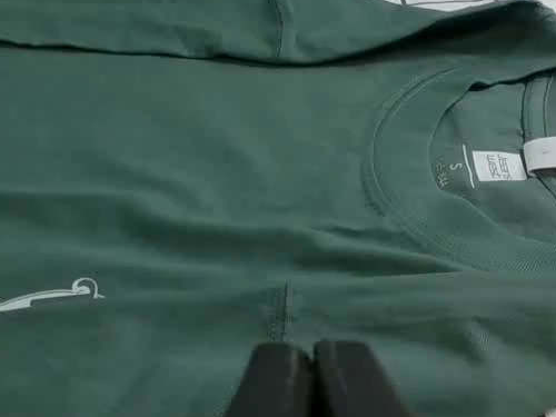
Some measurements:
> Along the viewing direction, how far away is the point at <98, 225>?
roughly 15.6 inches
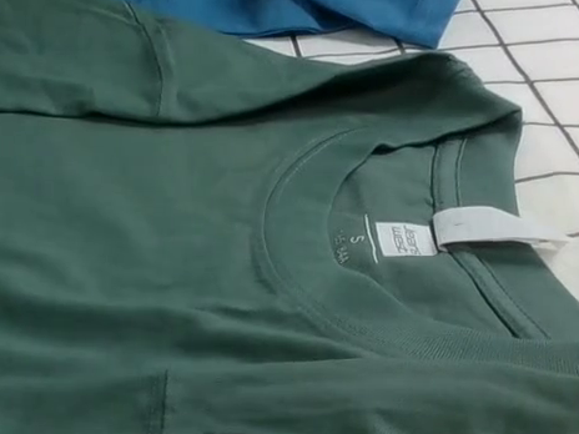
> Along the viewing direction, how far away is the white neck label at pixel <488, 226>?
roughly 17.0 inches
